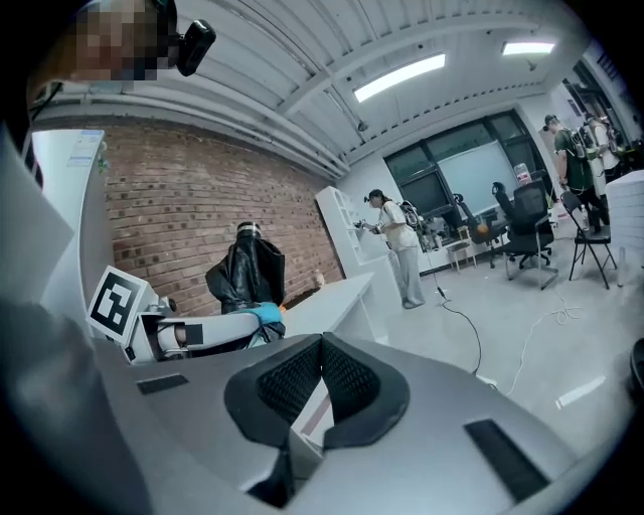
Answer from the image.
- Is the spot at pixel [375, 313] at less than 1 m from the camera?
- nope
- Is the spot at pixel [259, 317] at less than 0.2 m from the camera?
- yep
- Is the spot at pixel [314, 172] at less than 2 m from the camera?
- nope
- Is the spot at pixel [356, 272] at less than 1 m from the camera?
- nope
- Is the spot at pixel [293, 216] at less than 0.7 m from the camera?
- nope
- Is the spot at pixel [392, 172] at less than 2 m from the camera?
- nope
